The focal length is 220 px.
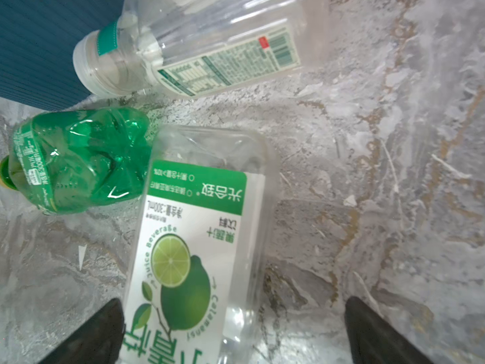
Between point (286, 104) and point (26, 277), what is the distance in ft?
0.886

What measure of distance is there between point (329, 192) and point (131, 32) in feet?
0.453

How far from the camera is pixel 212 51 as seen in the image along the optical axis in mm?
105

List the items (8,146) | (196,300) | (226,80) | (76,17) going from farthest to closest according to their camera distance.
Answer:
(8,146), (76,17), (226,80), (196,300)

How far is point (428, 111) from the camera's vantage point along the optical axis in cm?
11.4

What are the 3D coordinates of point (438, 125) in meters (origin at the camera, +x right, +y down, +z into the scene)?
(0.094, -0.025, 0.112)

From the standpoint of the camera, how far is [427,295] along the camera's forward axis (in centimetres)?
10.6

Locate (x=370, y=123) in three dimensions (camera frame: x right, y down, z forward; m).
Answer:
(0.067, -0.029, 0.121)

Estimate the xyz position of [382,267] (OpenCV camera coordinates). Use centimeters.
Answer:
(6.8, 3.9, 11.3)

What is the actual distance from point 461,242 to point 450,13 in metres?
0.103

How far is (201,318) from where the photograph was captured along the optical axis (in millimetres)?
98

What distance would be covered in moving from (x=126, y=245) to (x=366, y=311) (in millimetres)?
157

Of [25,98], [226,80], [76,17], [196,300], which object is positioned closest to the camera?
[196,300]

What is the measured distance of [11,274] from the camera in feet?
0.682

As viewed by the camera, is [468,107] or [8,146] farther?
[8,146]

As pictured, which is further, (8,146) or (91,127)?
(8,146)

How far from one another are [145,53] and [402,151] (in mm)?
138

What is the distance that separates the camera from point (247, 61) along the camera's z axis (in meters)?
0.110

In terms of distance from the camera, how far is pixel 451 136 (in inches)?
4.33

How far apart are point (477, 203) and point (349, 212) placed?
5.2cm

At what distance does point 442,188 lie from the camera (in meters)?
0.109

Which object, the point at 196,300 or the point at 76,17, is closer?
the point at 196,300

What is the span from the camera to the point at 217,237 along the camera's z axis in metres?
0.100
